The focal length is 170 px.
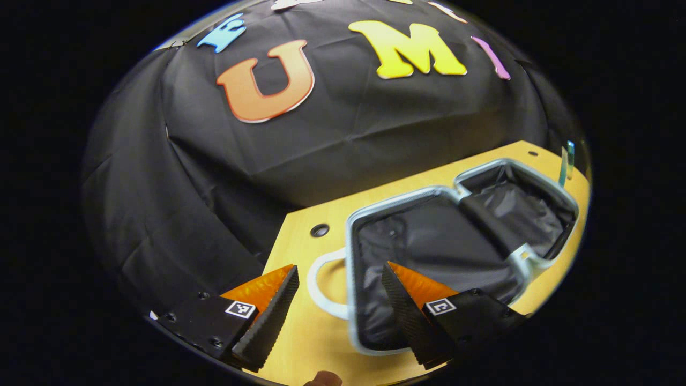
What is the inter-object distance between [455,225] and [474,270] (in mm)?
97

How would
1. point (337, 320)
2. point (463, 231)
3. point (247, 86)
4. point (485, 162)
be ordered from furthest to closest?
point (485, 162) > point (247, 86) > point (463, 231) > point (337, 320)

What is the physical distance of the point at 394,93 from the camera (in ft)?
1.117

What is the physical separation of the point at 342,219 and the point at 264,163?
27.0 cm

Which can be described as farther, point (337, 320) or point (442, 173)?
point (442, 173)

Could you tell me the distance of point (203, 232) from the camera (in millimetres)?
372

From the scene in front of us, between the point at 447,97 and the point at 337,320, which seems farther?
the point at 447,97

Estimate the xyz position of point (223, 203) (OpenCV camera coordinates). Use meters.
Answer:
(-0.383, 0.033, 0.449)

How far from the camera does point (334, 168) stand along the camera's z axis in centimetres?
44.5

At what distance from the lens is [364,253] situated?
9.59 inches

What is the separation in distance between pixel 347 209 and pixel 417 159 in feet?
0.832

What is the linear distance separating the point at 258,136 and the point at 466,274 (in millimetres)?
534

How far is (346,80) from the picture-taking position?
327 mm

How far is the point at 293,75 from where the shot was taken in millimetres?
315

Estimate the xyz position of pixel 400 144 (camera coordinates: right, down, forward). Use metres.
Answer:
(0.153, -0.152, 0.413)

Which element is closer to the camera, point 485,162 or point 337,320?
point 337,320

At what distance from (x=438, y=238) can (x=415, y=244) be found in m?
0.038

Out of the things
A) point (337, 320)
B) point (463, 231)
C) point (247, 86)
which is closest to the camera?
point (337, 320)

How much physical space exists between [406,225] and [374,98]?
33.9cm

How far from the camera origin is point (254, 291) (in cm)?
7.9

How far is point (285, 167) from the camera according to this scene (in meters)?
0.433

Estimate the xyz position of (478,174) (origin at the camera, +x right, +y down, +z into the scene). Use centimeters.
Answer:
(29.6, -5.0, 27.8)

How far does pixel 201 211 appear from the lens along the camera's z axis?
0.377 metres
